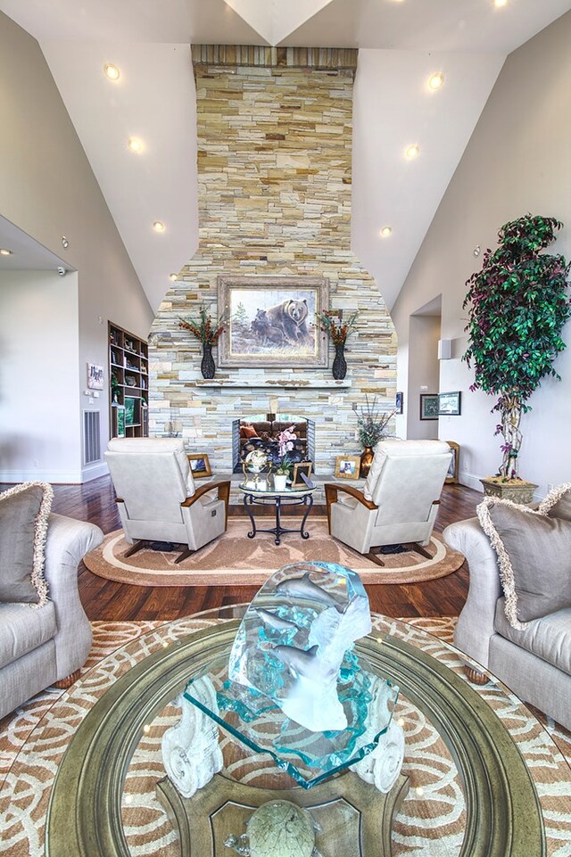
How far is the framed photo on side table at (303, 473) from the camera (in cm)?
532.0
